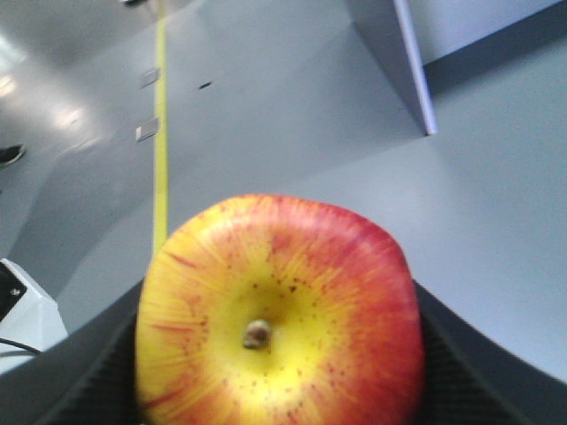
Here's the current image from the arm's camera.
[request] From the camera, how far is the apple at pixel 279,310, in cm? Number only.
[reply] 9
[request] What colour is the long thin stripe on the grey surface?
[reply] Yellow
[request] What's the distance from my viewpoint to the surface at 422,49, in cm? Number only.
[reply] 150
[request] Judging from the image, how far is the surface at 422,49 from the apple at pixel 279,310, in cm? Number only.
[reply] 158
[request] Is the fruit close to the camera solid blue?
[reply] No, it's red and yellow.
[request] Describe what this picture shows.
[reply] A round red and yellow fruit is held close to the camera above a smooth grey surface with a thin stripe running along it.
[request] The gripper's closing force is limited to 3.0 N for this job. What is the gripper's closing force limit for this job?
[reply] The closing force limit is 3.0 N.
